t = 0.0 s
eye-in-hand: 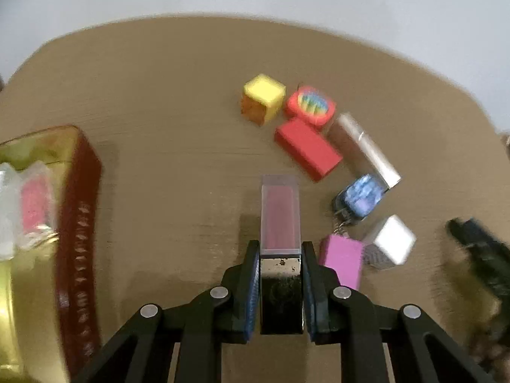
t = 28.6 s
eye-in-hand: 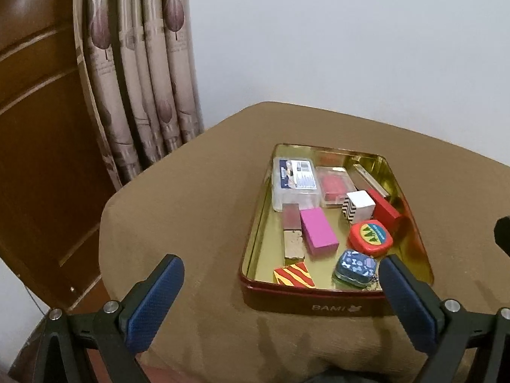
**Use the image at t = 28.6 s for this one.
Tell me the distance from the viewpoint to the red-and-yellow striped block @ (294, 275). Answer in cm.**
19.5 cm

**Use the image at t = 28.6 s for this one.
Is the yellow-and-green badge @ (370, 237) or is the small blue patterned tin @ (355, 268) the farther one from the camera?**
The yellow-and-green badge

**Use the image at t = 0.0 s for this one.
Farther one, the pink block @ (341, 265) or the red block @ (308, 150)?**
The red block

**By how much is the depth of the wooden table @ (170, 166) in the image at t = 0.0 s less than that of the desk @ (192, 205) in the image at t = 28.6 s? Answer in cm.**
15.3 cm

